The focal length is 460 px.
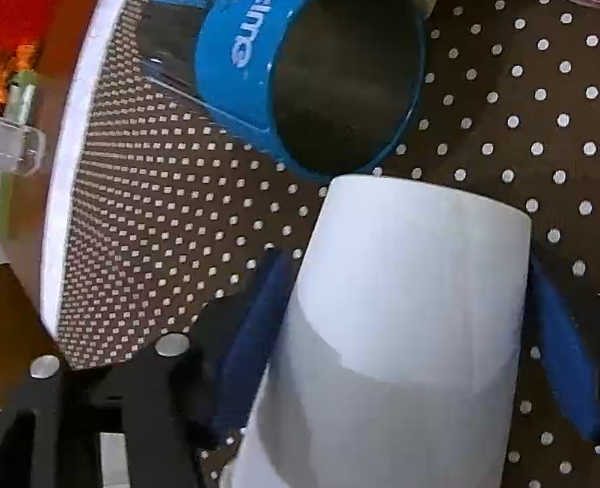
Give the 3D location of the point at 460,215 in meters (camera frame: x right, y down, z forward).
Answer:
(0.033, -0.005, 0.093)

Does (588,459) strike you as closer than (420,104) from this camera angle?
Yes

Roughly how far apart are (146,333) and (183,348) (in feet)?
0.671

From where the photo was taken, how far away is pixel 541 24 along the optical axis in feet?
0.395

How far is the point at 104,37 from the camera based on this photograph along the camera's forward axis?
0.412 metres

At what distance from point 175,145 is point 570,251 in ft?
0.731

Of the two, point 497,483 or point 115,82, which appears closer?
point 497,483

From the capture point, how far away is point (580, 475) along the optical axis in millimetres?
106

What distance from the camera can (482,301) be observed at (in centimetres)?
9.2

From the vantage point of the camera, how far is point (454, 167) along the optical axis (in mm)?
142

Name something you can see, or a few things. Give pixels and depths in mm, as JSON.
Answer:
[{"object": "white paper cup", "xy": [395, 349], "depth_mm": 91}]

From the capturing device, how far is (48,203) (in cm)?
47.0

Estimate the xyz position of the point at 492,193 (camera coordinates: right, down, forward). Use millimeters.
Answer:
(58, -14, 132)

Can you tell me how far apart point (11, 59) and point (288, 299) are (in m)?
1.001

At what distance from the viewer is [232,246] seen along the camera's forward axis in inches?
8.51

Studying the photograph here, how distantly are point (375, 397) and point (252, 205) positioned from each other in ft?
0.436

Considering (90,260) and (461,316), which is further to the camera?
(90,260)

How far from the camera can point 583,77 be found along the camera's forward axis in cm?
11.2
